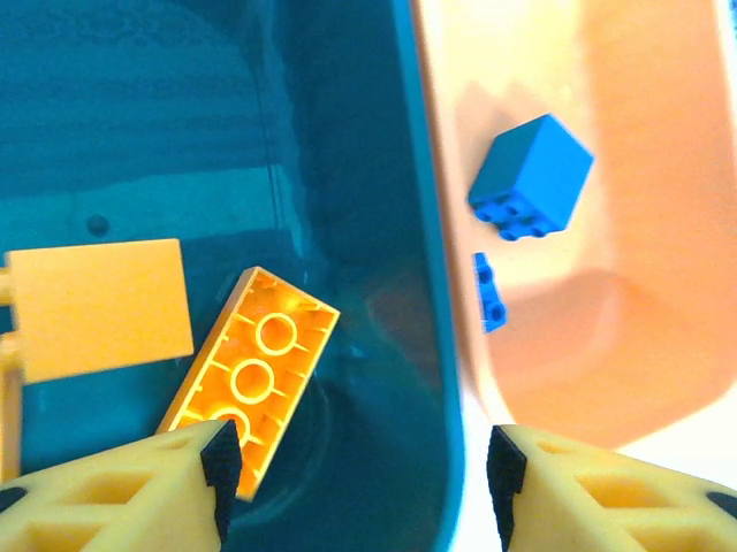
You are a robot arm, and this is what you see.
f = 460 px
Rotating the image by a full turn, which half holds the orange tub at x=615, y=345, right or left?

Right

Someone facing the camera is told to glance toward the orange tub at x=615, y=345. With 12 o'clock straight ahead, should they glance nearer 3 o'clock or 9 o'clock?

9 o'clock

